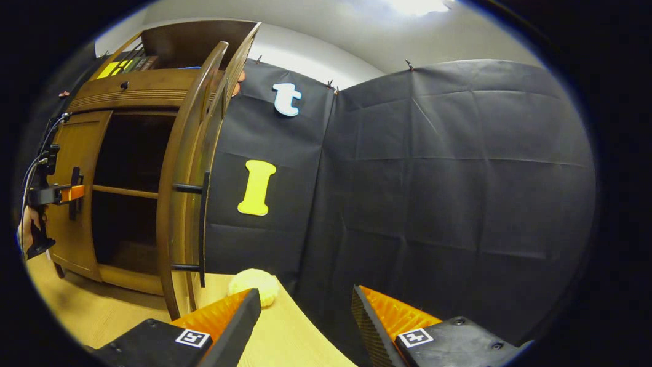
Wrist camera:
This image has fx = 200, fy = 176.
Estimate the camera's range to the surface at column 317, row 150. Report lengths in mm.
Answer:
1240
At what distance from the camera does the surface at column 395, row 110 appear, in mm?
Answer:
908
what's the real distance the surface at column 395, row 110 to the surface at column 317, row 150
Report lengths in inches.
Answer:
22.1
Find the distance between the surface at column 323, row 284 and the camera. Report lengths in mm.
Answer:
1002
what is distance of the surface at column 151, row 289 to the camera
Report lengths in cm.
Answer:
29.5
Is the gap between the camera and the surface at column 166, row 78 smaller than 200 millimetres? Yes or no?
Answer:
no
